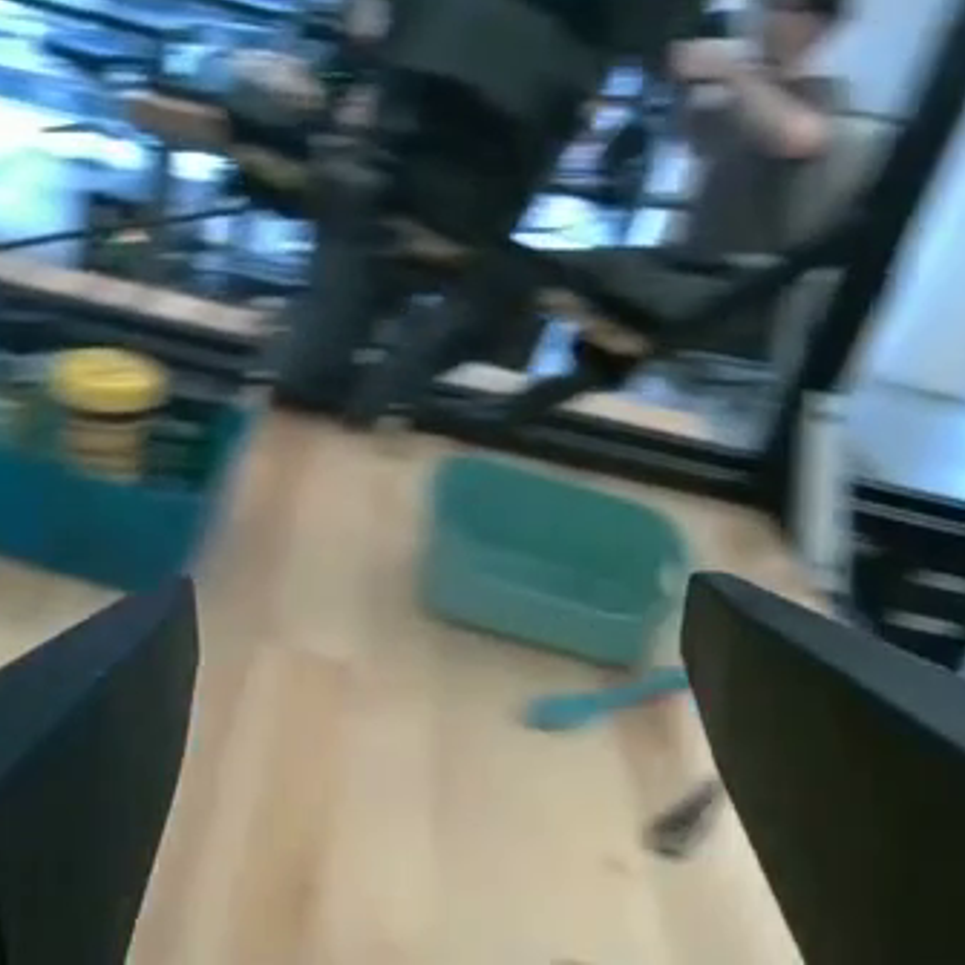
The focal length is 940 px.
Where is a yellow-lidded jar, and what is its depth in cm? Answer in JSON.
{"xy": [108, 384], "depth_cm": 44.3}
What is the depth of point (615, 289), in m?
0.320
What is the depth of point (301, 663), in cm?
46.1
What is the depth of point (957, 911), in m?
0.066
